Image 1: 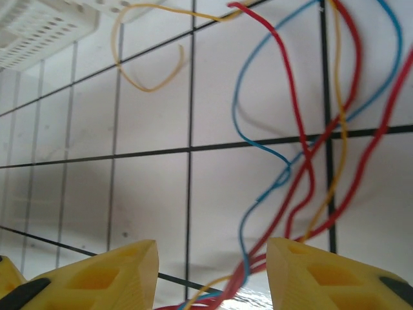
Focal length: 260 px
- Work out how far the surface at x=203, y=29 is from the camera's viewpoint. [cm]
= 20.5
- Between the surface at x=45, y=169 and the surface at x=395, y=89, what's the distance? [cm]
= 38.9
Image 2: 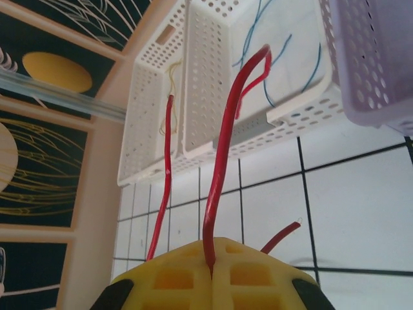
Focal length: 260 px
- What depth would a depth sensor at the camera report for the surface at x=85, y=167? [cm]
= 80.1
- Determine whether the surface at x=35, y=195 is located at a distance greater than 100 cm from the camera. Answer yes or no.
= no
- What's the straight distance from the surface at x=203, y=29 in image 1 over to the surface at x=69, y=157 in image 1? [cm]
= 22.1
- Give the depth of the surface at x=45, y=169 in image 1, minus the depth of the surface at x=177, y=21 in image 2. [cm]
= -18.4
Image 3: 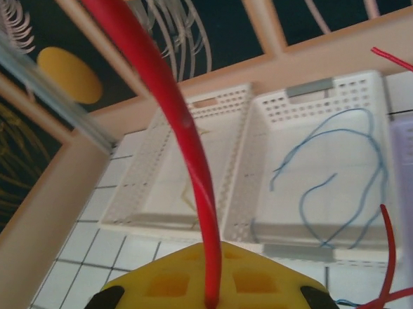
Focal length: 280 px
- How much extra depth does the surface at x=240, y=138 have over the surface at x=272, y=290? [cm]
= 41.5
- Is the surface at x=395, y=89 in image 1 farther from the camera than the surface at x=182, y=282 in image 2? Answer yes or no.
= yes
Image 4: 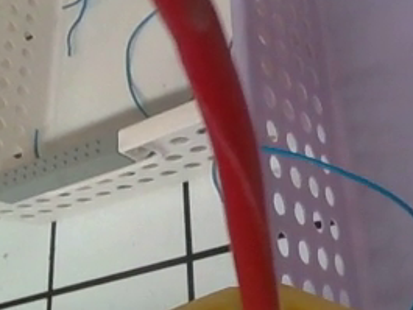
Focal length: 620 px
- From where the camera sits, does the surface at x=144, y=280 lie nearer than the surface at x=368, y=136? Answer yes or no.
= no
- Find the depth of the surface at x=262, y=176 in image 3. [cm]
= 50.1
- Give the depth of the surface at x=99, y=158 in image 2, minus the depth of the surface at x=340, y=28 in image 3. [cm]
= 36.0
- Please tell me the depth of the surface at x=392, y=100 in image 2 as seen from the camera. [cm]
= 21.8
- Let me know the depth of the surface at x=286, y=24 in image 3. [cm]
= 49.2
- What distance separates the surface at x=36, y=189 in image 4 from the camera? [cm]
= 29.5
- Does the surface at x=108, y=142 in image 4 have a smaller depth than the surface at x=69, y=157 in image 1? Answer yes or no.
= yes
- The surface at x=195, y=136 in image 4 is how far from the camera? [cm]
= 27.7
